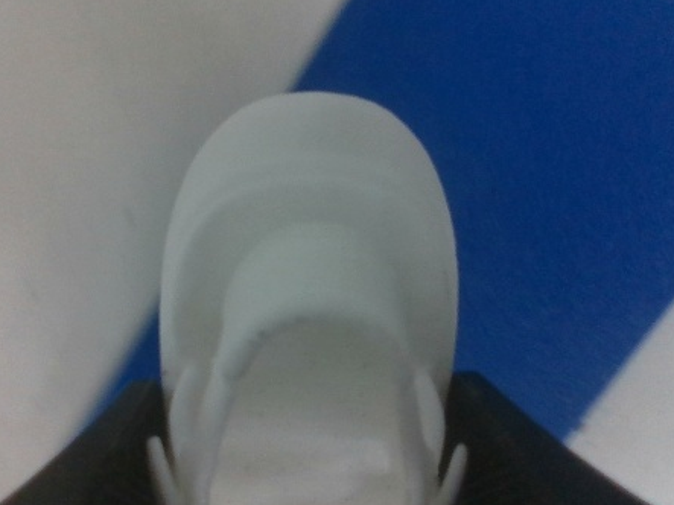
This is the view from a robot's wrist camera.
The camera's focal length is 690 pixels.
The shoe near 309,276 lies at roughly 13 centimeters from the camera.
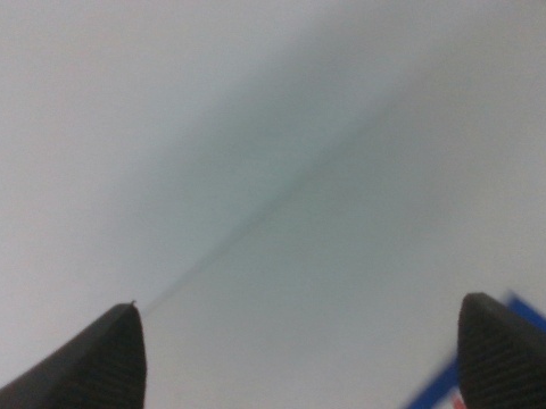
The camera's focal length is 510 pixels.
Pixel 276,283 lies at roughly 62 centimeters from the camera.
